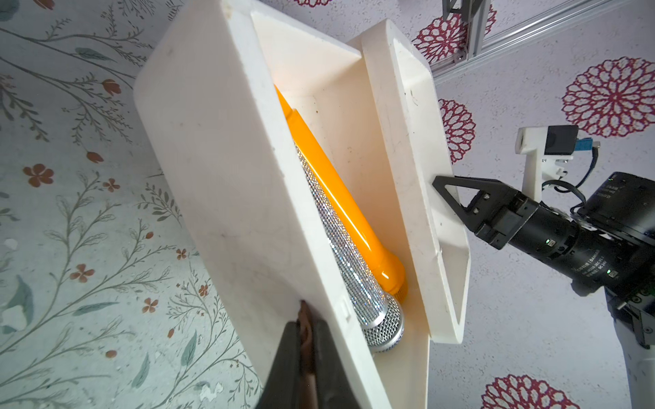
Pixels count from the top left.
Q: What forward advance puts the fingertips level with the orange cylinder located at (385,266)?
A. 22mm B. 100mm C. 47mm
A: B. 100mm
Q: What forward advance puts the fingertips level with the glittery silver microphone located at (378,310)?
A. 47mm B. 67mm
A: A. 47mm
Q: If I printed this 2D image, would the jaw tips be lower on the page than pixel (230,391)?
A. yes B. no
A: B. no
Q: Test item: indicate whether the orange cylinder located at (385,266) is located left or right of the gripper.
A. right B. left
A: A. right
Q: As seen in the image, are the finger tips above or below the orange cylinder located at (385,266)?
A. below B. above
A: A. below
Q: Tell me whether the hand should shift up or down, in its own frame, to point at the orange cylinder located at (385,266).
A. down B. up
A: A. down
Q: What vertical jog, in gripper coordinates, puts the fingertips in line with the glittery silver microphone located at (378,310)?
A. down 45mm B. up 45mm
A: A. down 45mm
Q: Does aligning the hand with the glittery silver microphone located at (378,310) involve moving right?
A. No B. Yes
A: B. Yes
